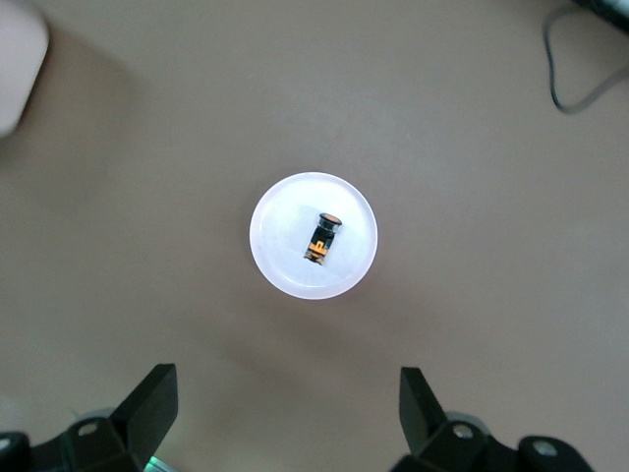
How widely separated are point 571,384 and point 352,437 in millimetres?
343

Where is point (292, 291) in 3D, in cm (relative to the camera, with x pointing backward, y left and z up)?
(-56.9, 3.7, -8.0)

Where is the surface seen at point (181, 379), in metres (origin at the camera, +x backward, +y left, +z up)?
(-0.619, 0.222, -0.231)

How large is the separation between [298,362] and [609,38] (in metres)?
0.628

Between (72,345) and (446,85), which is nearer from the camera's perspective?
(446,85)

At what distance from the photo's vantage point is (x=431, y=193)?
21.50 inches

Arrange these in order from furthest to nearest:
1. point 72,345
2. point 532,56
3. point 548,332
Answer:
point 72,345 → point 548,332 → point 532,56

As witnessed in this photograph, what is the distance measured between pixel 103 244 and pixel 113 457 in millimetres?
581

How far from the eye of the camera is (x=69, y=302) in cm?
61.6

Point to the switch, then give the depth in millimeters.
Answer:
(323, 237), 530 millimeters

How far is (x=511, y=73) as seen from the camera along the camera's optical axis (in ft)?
1.691

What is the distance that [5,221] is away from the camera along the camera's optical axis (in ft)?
1.988

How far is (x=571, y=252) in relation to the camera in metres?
0.541

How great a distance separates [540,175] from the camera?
530 mm

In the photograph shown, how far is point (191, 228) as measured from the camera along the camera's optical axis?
1.913 ft

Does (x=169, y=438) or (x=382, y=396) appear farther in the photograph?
(x=169, y=438)

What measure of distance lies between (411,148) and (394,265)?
0.561 feet

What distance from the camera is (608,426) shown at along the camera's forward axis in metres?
0.570
